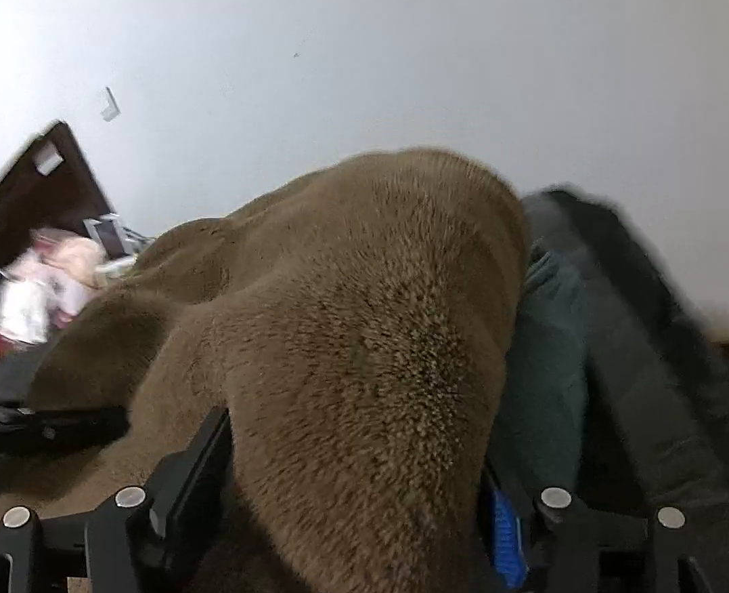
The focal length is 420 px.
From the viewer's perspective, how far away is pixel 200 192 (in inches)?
42.79

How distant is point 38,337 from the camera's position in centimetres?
122.8

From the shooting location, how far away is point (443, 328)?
0.10 metres

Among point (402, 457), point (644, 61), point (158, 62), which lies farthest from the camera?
point (158, 62)

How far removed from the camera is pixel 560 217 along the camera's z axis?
379 millimetres

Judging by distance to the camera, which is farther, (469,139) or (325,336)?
(469,139)

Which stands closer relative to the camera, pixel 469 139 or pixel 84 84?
pixel 469 139

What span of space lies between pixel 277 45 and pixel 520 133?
1.774 feet

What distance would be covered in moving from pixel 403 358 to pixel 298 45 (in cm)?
87.2

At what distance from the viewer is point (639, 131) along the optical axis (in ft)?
2.12

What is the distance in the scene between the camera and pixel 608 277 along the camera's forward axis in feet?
0.98

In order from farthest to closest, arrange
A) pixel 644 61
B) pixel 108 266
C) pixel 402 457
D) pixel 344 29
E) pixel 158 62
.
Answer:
pixel 108 266 > pixel 158 62 > pixel 344 29 > pixel 644 61 > pixel 402 457

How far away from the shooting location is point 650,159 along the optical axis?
67.0 centimetres

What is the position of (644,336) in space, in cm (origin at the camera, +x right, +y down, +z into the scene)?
(19.4, 2.6, 24.2)

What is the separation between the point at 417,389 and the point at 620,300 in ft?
0.85

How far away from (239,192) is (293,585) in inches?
42.50

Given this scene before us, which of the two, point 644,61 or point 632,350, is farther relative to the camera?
point 644,61

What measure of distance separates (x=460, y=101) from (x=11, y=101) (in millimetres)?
1638

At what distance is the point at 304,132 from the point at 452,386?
2.955ft

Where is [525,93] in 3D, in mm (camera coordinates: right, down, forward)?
(311, -388, 693)

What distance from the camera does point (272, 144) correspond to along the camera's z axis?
3.052 feet

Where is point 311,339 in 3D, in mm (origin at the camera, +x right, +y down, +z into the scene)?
(-13, 10, 99)

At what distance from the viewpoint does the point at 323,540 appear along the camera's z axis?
0.07m
